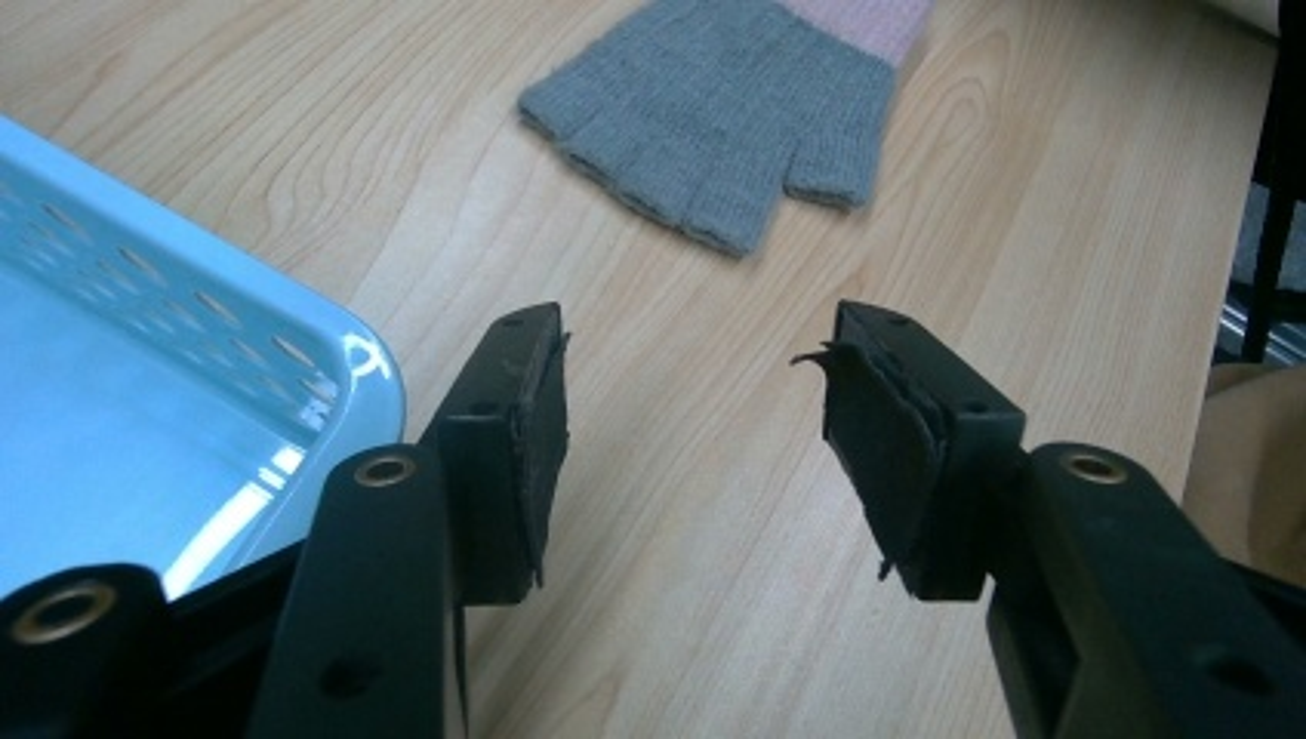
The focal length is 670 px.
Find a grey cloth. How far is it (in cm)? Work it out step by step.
Pixel: (713, 109)
Edge pixels: (592, 44), (868, 195)
Apparent span = √((868 - 592)² + (195 - 44)²) = 315 px
Real span ≈ 10.9 cm
Distance = focal length · real span / apparent span = 670 · 10.9 / 315 = 23.2 cm
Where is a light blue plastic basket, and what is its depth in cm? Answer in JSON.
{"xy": [201, 383], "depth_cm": 16.7}
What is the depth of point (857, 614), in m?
0.174
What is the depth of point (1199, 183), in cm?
26.9
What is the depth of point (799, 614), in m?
0.171
